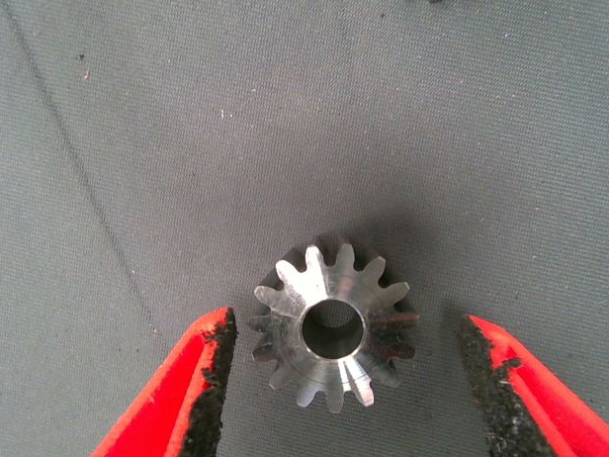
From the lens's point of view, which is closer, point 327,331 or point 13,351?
point 327,331

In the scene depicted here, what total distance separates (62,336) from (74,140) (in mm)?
64

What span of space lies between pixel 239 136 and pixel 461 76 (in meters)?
0.07

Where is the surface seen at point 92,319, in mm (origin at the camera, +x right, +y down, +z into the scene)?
(-69, 29, 125)

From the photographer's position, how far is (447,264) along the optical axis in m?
0.11

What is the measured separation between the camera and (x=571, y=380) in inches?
4.43

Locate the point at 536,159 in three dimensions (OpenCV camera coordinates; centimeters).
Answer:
(6.7, -2.0, 10.9)

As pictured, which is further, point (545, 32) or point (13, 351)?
point (13, 351)

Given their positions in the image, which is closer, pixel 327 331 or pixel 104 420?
pixel 327 331

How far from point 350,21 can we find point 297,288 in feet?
0.26

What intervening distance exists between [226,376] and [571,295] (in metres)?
0.10

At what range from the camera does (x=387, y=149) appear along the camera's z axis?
11.3 centimetres

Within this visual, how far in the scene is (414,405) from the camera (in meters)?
0.12

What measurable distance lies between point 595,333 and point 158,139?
144 millimetres

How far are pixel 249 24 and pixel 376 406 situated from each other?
0.398 feet

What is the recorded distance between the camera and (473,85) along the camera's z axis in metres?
0.11

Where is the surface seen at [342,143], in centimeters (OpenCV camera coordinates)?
(1.1, -2.5, 11.4)

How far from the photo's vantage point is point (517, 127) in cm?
10.9

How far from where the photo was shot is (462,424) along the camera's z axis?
116 mm

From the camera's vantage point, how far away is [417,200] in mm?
113

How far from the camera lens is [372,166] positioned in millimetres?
113
